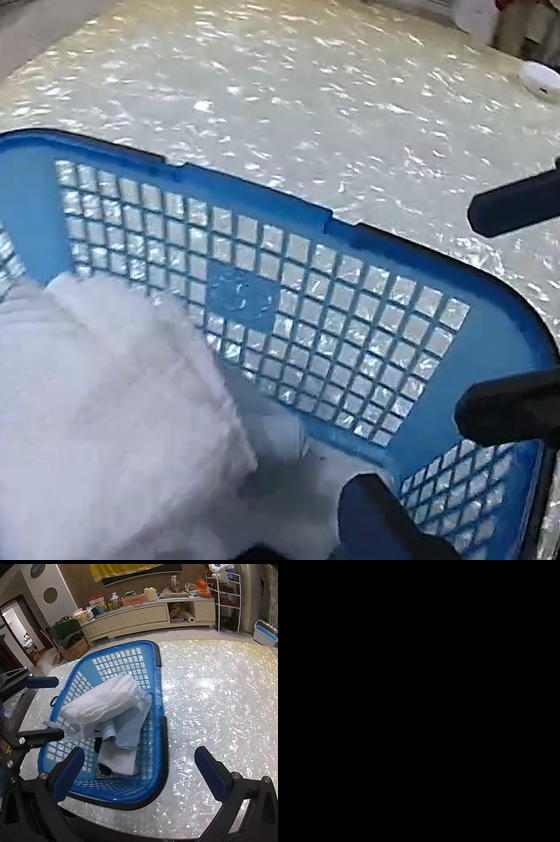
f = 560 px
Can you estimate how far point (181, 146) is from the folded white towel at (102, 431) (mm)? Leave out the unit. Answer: 318
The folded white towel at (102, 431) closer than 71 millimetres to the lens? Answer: no
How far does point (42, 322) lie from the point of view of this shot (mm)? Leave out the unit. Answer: 193
